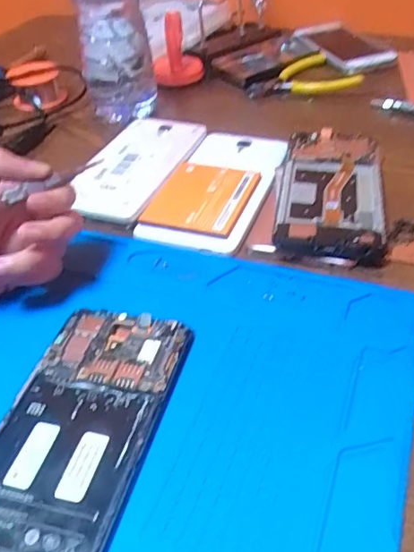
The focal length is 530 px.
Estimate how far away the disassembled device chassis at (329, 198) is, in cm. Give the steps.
Edges: (330, 129), (330, 258)
Actual span: about 9.3 cm
Span in pixels = 258 - 129 = 129 px
Depth = focal length * actual span / span in pixels = 530 * 9.3 / 129 = 38.2 cm
